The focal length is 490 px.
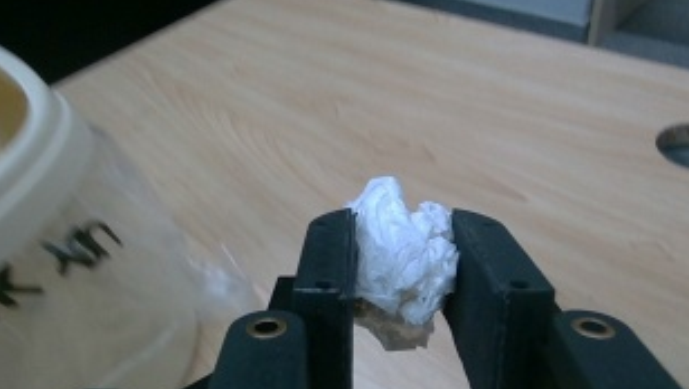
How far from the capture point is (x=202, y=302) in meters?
0.273

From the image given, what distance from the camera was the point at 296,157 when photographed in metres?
0.372

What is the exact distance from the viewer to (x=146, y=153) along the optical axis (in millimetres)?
416

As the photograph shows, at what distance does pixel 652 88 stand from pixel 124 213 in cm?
36.5

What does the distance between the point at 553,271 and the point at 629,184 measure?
8.6cm

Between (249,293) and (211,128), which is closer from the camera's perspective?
(249,293)

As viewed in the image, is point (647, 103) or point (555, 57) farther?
point (555, 57)

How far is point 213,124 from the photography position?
1.407 ft

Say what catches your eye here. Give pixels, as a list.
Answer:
- clear plastic liner bag (90, 287)

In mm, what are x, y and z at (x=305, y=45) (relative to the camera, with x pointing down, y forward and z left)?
(-151, 506, 39)

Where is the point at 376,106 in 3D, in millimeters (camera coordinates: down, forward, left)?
(-72, 404, -27)

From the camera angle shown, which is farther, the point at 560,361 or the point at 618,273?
the point at 618,273

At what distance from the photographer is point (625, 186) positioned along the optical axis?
0.291 metres

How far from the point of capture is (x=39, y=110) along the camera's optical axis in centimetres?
17.8

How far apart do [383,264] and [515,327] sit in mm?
27

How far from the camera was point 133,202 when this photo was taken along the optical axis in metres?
0.214

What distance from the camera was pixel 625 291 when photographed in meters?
0.240

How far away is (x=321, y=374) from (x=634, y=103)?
35.7 cm
